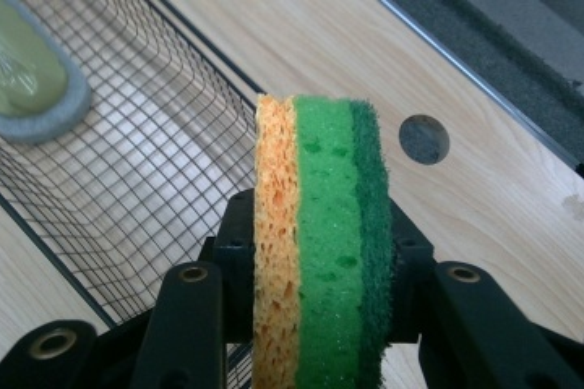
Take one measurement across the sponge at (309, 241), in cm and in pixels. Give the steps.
Real span ≈ 2.8 cm
Endpoints: (254, 241), (391, 242)
Span in the image = √((391 − 254)² + (242 − 241)²) = 137 px
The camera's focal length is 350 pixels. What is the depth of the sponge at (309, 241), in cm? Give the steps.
Distance = focal length × real span ÷ span in the image = 350 × 2.8 ÷ 137 = 7.2 cm
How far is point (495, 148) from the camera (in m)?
0.33
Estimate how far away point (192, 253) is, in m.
0.27
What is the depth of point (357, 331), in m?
0.07
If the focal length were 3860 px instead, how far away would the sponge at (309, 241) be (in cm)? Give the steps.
Distance = focal length × real span ÷ span in the image = 3860 × 2.8 ÷ 137 = 78.9 cm
